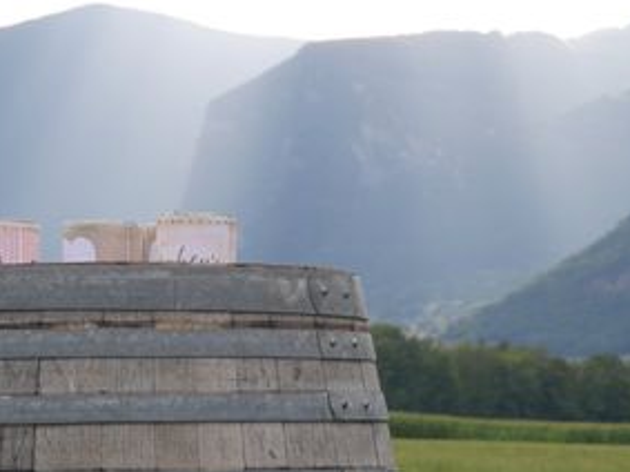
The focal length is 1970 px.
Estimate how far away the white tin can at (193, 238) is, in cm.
674.6
